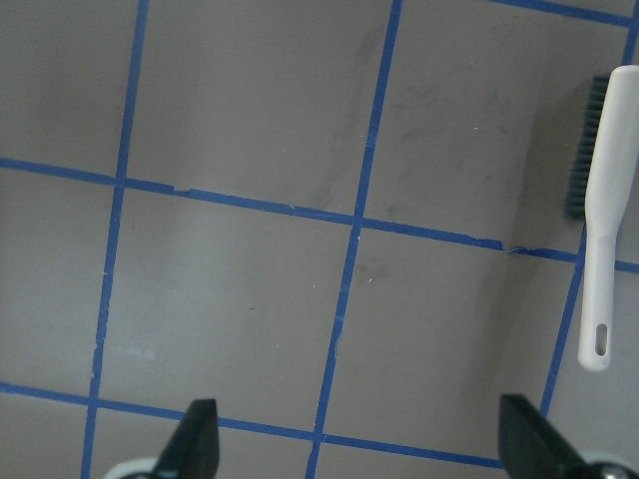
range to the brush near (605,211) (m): 0.42
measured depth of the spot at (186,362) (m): 0.49
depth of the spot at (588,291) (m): 0.42
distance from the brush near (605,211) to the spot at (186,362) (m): 0.43
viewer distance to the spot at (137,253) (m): 0.47
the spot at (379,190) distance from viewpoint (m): 0.47
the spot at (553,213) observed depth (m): 0.47
